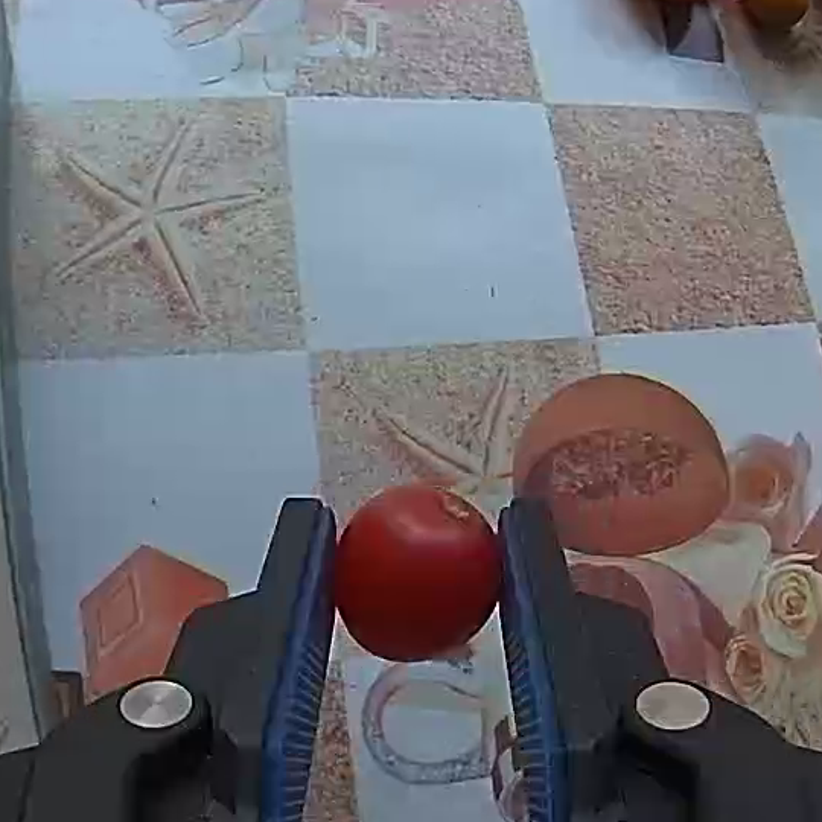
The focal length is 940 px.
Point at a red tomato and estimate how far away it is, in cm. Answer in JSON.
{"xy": [417, 568], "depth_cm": 11.1}
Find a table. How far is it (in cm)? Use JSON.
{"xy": [410, 186], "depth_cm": 21.8}
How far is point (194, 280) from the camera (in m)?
0.196
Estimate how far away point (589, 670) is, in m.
0.086
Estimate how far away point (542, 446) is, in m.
0.200
